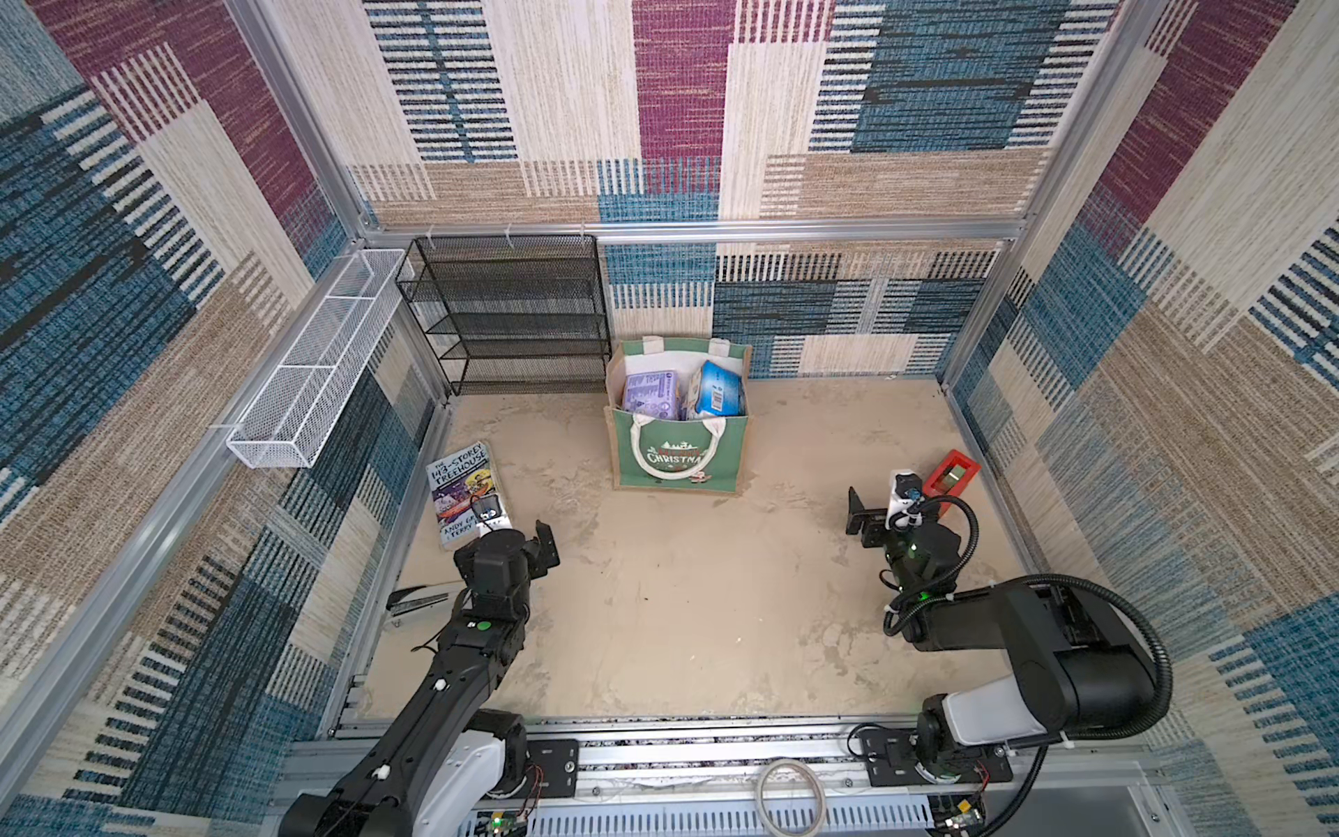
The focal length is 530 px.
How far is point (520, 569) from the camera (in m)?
0.664
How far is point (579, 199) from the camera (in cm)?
92.5
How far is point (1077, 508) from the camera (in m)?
0.883
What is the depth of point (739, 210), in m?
0.950
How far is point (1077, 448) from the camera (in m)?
0.877
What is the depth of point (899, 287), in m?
1.090
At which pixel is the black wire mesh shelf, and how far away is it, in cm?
(503, 312), 111.8 cm
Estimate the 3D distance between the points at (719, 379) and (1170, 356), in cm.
62.9
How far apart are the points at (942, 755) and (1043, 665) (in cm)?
31.2
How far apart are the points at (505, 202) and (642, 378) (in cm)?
38.7
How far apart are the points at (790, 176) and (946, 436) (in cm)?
63.3
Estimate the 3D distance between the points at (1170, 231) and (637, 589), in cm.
92.5
